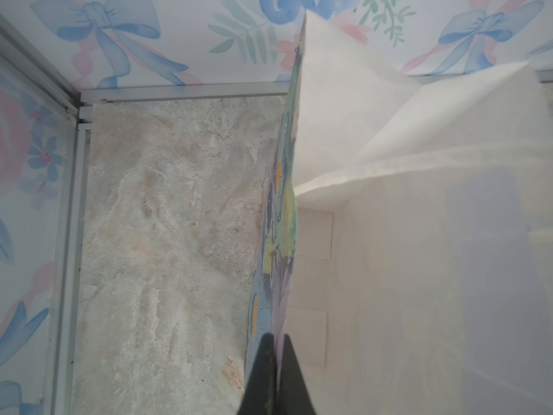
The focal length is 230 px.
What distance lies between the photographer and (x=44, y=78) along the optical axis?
0.35 meters

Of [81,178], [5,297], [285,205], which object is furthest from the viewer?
[81,178]

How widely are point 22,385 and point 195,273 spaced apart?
0.25 m

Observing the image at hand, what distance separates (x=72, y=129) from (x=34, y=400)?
374mm

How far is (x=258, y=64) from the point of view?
39.0 cm

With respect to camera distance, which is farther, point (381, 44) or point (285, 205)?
point (381, 44)

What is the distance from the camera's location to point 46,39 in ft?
1.05

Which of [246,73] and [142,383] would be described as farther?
[246,73]

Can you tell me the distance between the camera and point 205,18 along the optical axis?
0.32m

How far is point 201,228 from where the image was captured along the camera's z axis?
1.126ft

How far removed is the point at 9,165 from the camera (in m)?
0.31

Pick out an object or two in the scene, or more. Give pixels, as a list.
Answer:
- paper bag (401, 269)

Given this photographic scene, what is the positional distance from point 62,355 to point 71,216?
0.586 feet

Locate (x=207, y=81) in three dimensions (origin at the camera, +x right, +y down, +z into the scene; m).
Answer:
(-0.119, -0.205, 0.410)

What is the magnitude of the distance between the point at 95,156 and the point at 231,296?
0.934 feet

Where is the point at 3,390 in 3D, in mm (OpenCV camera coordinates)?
(-328, 205, 277)

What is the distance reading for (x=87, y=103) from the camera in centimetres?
39.5

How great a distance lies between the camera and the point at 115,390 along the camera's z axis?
0.953 ft
